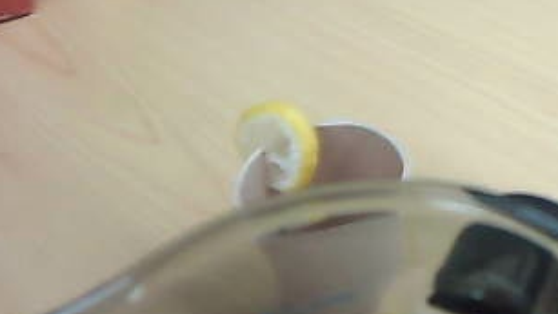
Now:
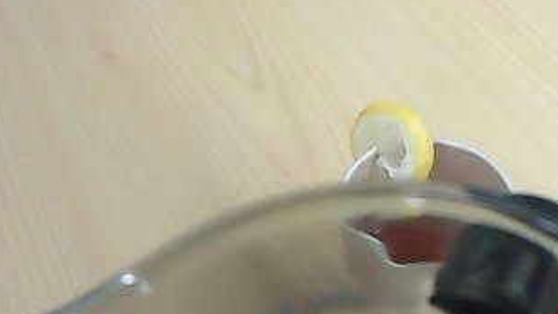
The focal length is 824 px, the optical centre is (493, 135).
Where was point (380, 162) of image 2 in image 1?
[268, 158]
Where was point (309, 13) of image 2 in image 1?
[190, 62]
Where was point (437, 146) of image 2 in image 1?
[319, 128]
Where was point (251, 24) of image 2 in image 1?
[136, 87]
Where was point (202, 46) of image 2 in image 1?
[93, 120]
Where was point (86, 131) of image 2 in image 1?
out of view
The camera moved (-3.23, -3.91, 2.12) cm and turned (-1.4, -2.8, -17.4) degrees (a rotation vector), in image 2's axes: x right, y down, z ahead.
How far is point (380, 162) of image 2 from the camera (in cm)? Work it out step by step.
In image 1: (268, 158)
Lens distortion: small
Corrected for the turn = (268, 158) rotated by (1.4, 2.8, 17.4) degrees = (316, 76)
Parallax in y = 76 - 162 = -86 px
Pixels from centre = 76 - 135 = -59 px
Depth = (focal length * move down - pixels from centre * move ahead) / parallax = (824 * (-3.91) - (-59) * 2.12) / (-86) = (-3221.84 - (-125.08)) / (-86) = -3096.76 / (-86) = 36.0 cm
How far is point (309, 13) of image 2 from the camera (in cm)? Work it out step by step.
In image 1: (190, 62)
Lens distortion: small
Corrected for the turn = (190, 62) rotated by (1.4, 2.8, 17.4) degrees = (271, -37)
Parallax in y = -37 - 13 = -50 px
Pixels from centre = -37 - 135 = -172 px
Depth = (focal length * move down - pixels from centre * move ahead) / parallax = (824 * (-3.91) - (-172) * 2.12) / (-50) = (-3221.84 - (-364.64)) / (-50) = -2857.2 / (-50) = 57.1 cm
